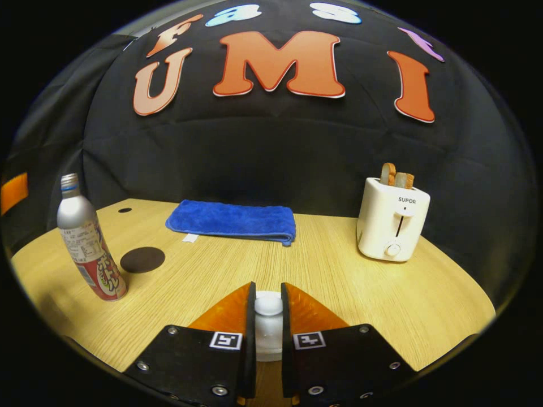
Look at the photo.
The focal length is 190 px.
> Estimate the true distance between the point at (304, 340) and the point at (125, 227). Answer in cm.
53.3 cm
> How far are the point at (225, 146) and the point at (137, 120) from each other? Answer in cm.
41.5 cm
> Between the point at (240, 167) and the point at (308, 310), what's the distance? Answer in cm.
46.7 cm
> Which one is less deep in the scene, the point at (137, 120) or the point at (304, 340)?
the point at (304, 340)
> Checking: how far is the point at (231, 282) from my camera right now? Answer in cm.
24.4 cm
